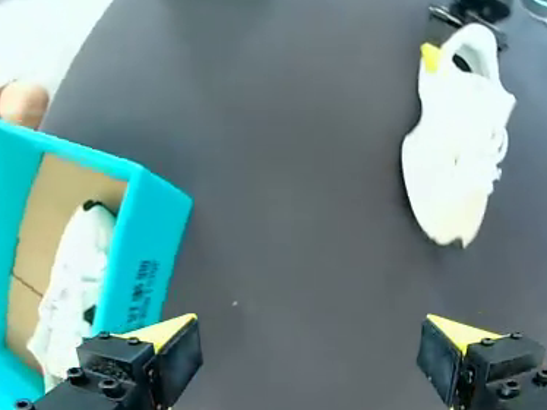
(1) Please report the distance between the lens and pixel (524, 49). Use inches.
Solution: 15.5 in
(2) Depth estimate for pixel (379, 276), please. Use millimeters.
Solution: 349 mm
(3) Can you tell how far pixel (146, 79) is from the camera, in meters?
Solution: 0.410 m
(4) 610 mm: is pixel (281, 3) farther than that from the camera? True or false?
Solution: false
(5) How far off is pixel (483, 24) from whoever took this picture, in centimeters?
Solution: 30.2 cm
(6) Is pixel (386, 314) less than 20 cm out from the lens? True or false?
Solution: false
